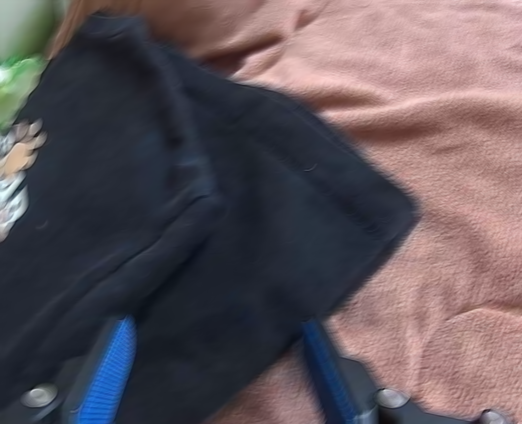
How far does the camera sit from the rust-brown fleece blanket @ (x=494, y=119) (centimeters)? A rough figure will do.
16
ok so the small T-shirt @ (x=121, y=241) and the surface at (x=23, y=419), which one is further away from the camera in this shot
small T-shirt @ (x=121, y=241)
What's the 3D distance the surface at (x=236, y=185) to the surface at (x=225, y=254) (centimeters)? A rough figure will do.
3
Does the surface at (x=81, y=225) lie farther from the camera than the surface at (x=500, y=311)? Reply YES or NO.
YES
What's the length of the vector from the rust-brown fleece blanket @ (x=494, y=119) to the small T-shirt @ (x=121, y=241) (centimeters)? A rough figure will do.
18
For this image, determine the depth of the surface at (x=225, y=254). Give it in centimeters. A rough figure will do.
15
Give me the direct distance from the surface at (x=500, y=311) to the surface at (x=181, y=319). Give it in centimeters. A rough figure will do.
12
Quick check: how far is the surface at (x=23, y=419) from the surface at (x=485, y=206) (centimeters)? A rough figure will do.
17
